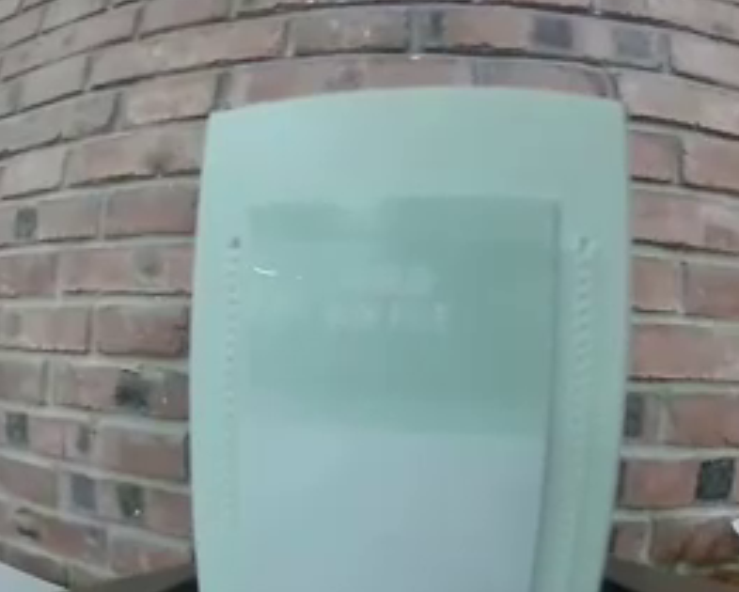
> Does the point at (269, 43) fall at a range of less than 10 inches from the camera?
nope
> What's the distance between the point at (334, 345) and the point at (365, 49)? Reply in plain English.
roughly 16.1 inches
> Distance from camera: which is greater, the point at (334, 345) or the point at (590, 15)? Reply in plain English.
That would be the point at (590, 15).
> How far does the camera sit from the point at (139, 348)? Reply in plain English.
I'd estimate 15.2 inches.
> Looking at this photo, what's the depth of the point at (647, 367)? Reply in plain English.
Around 12.5 inches.
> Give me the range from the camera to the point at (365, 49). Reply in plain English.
I'd estimate 15.1 inches.
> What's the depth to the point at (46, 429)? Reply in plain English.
That's 15.6 inches.
